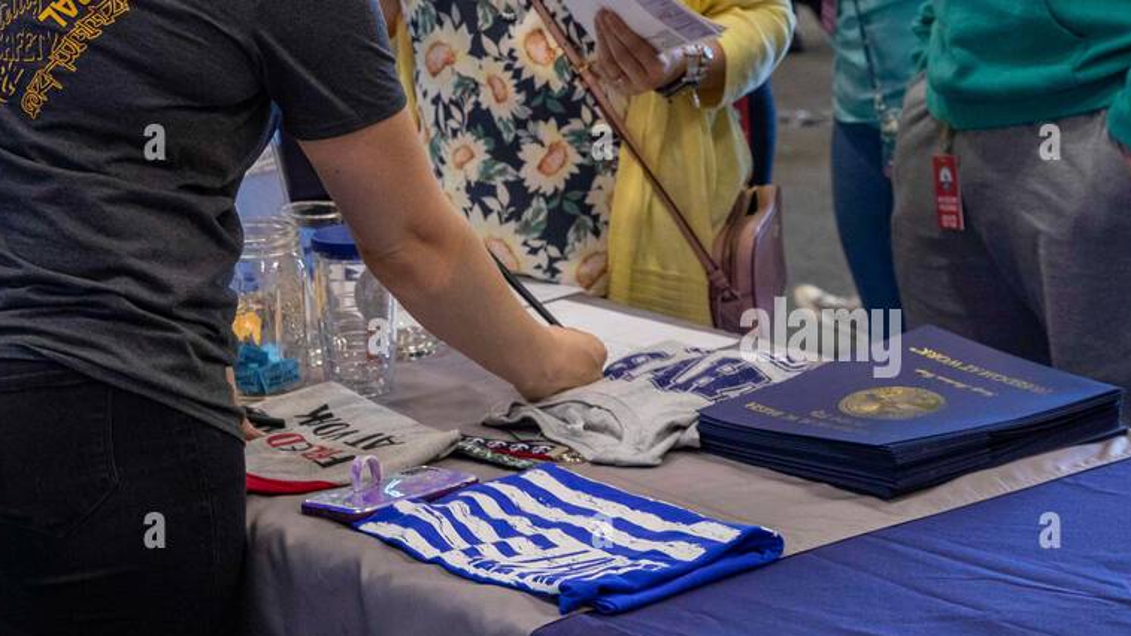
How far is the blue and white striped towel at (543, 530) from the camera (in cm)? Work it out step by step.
Endpoints: (355, 525), (781, 554)
True size ≈ 34.7 cm
Apparent size = sqrt((781 - 355)^2 + (554 - 525)^2) = 427 px
Focal length ≈ 2070 px
Depth = focal length * true size / apparent size = 2070 * 34.7 / 427 = 168.2 cm
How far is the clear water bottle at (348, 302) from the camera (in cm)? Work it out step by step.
Endpoints: (346, 227), (361, 395)
True size ≈ 17.6 cm
Apparent size = sqrt((361 - 346)^2 + (395 - 227)^2) = 169 px
Depth = focal length * true size / apparent size = 2070 * 17.6 / 169 = 215.6 cm
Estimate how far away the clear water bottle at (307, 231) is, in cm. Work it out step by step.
Endpoints: (300, 201), (324, 379)
True size ≈ 19.4 cm
Apparent size = sqrt((324 - 300)^2 + (379 - 201)^2) = 180 px
Depth = focal length * true size / apparent size = 2070 * 19.4 / 180 = 223.1 cm
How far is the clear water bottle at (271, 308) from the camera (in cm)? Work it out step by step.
Endpoints: (270, 217), (274, 395)
True size ≈ 18.8 cm
Apparent size = sqrt((274 - 270)^2 + (395 - 217)^2) = 178 px
Depth = focal length * true size / apparent size = 2070 * 18.8 / 178 = 218.6 cm
